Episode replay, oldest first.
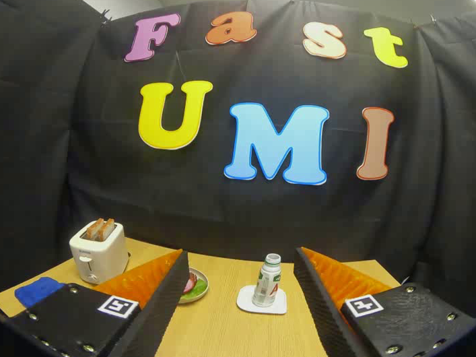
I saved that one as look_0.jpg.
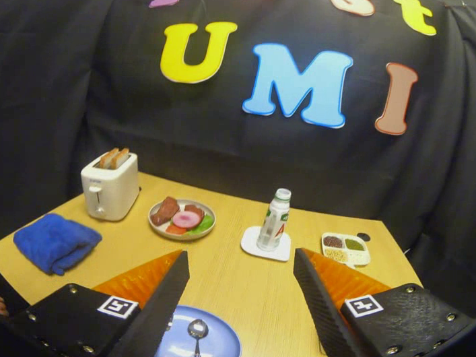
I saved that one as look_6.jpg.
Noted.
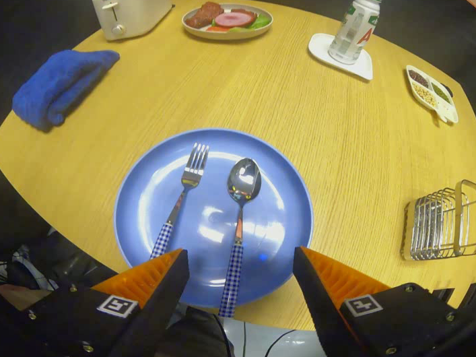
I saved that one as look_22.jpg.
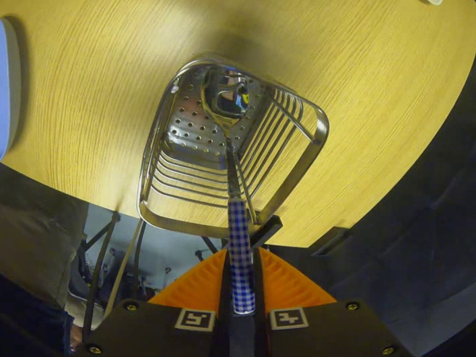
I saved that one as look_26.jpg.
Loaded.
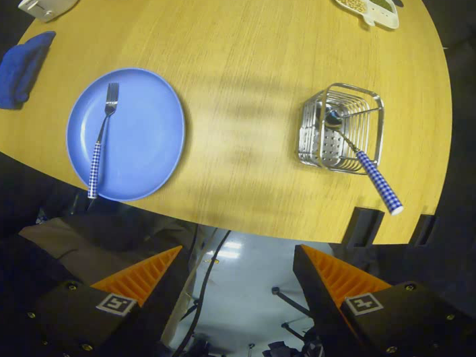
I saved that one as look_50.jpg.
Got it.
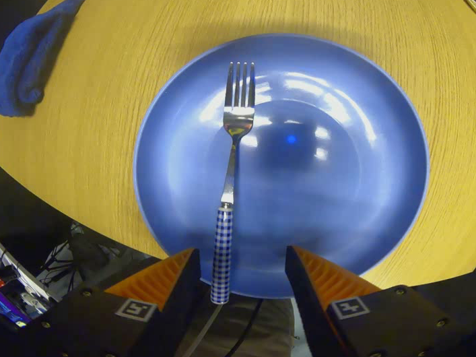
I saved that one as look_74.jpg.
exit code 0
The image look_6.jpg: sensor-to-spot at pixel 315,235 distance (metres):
0.675
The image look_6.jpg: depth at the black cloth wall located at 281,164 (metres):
0.773
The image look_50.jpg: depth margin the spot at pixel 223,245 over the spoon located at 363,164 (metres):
0.947
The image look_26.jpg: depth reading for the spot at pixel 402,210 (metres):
0.370
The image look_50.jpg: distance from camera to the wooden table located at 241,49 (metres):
0.283
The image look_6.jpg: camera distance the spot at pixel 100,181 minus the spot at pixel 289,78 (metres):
-0.125
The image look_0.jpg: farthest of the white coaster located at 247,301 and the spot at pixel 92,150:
spot at pixel 92,150
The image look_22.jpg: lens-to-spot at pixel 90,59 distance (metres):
0.262
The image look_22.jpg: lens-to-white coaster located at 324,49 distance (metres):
0.362
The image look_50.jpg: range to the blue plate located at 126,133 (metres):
0.297
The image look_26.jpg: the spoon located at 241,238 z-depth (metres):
0.126
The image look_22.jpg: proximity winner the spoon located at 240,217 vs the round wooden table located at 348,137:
spoon
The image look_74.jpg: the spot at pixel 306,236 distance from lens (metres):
0.162
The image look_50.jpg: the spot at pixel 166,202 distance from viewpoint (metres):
0.319
